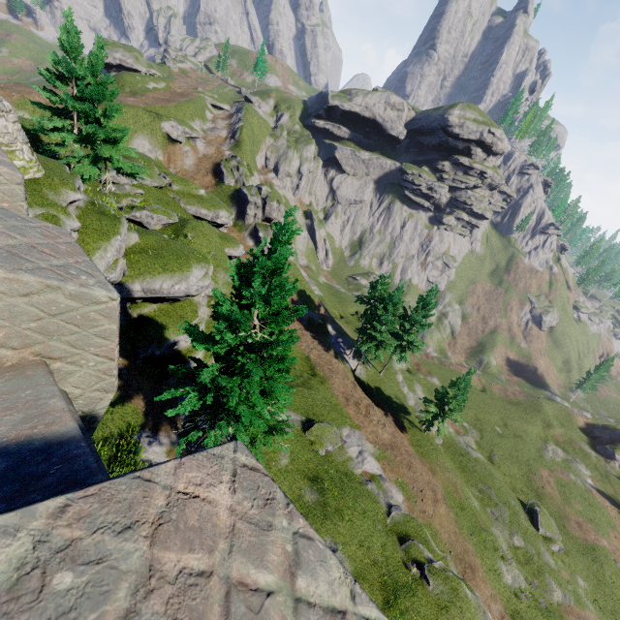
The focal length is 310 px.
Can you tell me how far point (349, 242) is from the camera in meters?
77.8

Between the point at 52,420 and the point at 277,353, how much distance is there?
1061 cm

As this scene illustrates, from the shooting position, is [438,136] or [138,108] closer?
[138,108]

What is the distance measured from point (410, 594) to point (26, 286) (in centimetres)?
2344

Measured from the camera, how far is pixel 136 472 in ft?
4.39

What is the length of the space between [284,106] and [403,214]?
39.6 m

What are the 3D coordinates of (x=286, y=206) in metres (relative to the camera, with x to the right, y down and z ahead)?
(-5.01, -21.80, 65.50)

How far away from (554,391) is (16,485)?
299ft

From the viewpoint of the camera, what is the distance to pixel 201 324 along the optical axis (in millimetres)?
21547

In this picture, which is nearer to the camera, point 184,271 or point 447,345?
point 184,271

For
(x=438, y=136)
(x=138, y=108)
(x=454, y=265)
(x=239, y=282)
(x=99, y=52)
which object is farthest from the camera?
(x=454, y=265)

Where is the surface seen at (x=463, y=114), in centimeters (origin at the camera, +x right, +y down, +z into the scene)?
(3396, -4317, 6856)

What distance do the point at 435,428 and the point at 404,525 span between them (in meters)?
19.9

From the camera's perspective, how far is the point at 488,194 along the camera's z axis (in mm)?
79438

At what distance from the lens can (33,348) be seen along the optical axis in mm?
2340

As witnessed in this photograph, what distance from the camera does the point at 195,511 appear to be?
1.32m

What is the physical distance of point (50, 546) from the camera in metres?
0.94

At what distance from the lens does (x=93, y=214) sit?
1658cm

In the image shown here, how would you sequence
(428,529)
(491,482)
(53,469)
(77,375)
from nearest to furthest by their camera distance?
(53,469) < (77,375) < (428,529) < (491,482)

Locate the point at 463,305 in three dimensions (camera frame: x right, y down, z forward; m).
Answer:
(39.10, -1.11, 78.94)

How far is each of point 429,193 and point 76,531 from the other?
84402mm

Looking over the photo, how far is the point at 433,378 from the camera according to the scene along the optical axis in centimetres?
5744

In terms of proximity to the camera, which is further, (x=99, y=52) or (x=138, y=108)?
(x=138, y=108)
